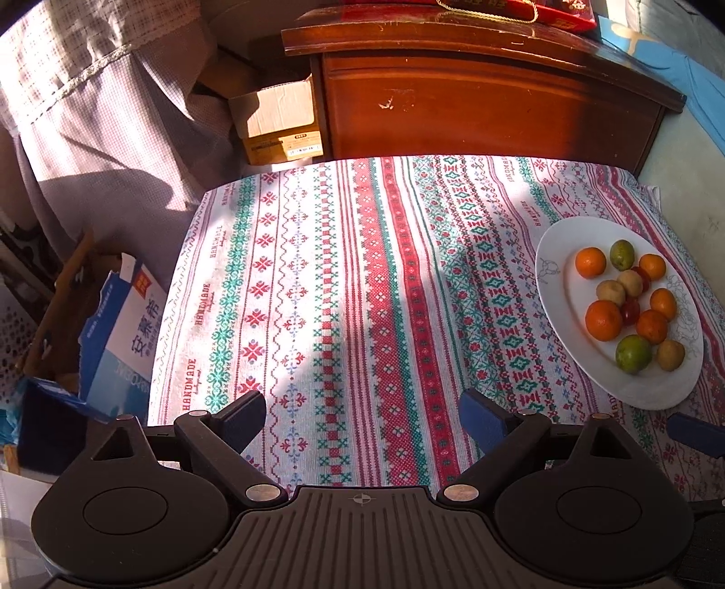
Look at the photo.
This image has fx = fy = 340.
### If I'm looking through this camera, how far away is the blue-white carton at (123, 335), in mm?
390

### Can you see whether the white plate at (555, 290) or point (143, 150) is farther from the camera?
point (143, 150)

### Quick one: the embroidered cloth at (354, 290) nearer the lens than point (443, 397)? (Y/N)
N

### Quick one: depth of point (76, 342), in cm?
35.9

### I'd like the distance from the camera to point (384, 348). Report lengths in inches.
9.4

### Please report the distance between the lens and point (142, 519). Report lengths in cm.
4.4

